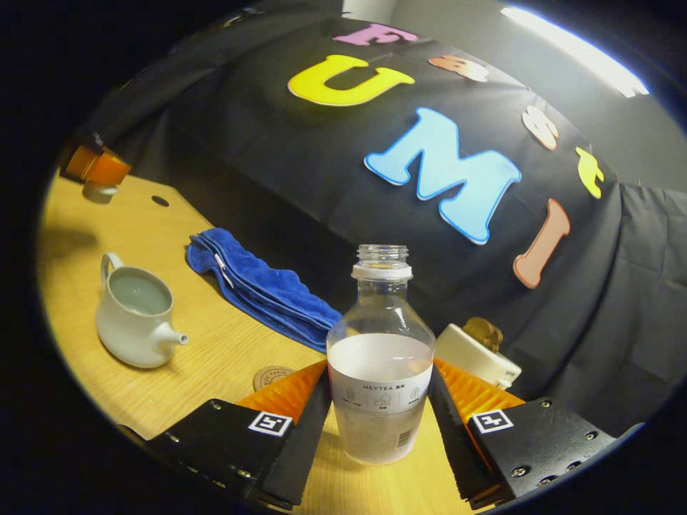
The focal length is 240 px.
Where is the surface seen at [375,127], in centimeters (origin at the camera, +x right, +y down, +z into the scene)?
(6.9, -38.8, 50.8)

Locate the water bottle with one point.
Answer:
(381, 373)

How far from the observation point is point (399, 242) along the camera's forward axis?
501 millimetres

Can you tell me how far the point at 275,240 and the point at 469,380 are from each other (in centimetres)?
50.7

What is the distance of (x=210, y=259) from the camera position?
348 mm

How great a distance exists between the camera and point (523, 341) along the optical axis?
0.479 meters

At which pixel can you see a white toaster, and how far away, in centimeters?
(474, 354), 33.4 centimeters

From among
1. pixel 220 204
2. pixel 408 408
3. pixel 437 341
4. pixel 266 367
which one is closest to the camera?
pixel 408 408

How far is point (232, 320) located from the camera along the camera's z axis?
280mm

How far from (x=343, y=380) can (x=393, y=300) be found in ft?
0.178

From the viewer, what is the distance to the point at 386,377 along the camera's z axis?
0.093 meters

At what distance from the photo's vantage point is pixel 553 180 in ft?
1.544

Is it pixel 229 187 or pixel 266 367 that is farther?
pixel 229 187

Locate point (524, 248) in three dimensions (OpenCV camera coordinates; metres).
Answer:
(0.485, -0.032, 0.478)

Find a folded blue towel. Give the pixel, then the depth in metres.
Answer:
[255, 290], 0.334 metres

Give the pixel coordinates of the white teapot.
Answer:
[133, 315]

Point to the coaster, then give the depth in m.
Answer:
(270,376), 0.205 m

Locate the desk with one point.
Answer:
(205, 357)

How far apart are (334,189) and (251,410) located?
1.676 ft

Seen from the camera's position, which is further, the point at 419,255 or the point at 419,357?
the point at 419,255

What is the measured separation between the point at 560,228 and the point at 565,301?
279 millimetres

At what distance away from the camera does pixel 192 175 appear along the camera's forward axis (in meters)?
0.553

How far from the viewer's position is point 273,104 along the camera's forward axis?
52.5 cm
